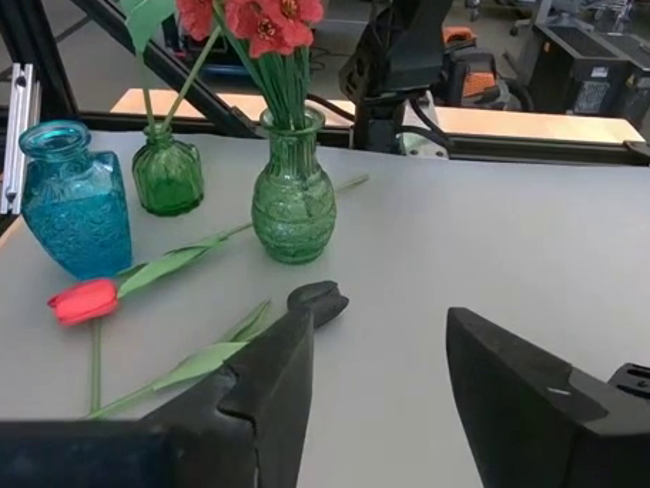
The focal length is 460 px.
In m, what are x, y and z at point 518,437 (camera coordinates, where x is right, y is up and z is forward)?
(0.031, -0.031, 0.071)

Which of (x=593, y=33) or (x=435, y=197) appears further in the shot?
(x=593, y=33)

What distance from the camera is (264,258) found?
0.421 metres

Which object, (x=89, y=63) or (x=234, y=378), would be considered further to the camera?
(x=89, y=63)

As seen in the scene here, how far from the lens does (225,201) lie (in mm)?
483

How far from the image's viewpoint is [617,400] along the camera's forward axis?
6.2cm

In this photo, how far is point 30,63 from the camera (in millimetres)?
472

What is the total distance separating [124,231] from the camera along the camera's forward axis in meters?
0.374

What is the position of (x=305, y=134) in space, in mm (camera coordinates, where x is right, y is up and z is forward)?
(-14, 83, 351)

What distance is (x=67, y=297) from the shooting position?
0.341 meters

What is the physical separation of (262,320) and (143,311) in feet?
0.318

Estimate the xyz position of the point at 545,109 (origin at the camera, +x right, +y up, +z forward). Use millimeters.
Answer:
(992, 607, 2033)

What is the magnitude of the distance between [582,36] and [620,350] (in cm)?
212.8

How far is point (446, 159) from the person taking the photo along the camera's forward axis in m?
0.550

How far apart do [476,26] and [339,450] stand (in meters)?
3.864

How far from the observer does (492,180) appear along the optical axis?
0.520 m

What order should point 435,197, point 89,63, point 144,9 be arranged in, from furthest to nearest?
point 89,63 → point 435,197 → point 144,9

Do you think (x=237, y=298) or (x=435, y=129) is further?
(x=435, y=129)

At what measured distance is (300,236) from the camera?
391mm

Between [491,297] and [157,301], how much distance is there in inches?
11.08

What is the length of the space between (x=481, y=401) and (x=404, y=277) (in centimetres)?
32.6

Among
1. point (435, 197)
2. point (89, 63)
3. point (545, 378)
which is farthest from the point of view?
point (89, 63)

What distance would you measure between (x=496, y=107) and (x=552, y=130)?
45.17 inches
